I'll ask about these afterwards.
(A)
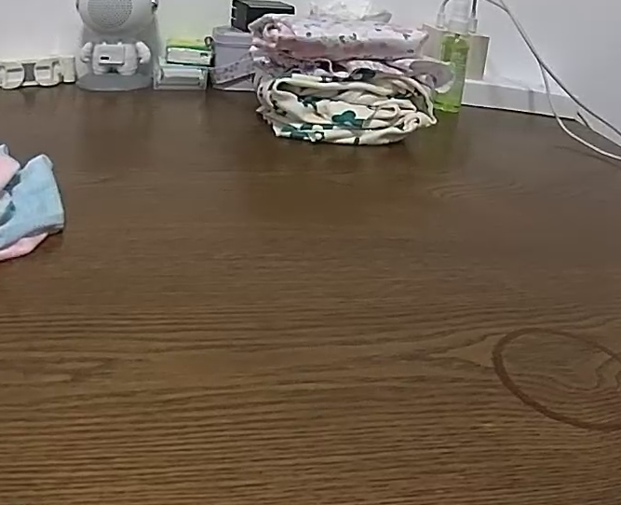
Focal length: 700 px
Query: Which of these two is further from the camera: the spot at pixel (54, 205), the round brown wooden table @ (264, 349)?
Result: spot at pixel (54, 205)
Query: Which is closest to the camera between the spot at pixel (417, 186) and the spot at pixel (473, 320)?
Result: spot at pixel (473, 320)
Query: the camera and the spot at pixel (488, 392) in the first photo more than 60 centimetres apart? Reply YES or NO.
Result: NO
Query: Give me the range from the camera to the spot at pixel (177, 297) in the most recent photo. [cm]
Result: 32
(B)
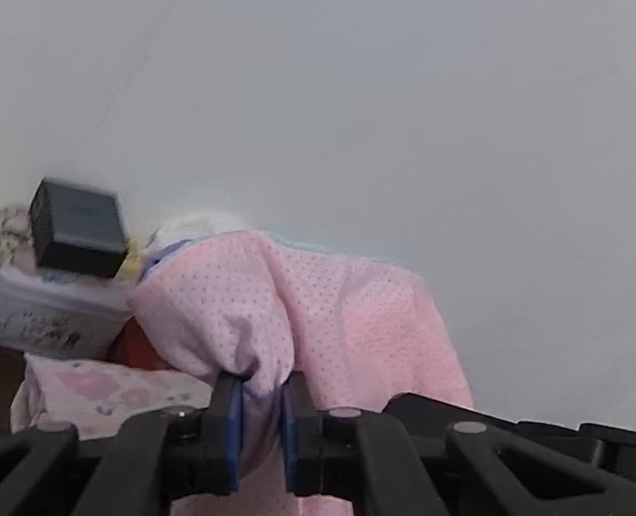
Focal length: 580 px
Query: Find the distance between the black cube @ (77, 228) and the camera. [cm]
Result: 31
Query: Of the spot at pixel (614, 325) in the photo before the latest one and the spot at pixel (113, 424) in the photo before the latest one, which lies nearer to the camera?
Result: spot at pixel (113, 424) in the photo before the latest one
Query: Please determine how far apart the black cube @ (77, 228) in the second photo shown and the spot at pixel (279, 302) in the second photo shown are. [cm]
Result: 19
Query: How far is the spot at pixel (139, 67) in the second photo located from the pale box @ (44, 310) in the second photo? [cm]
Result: 16
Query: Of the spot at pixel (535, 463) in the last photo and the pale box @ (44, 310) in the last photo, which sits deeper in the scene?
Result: pale box @ (44, 310) in the last photo
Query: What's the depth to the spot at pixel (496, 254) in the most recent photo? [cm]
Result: 54
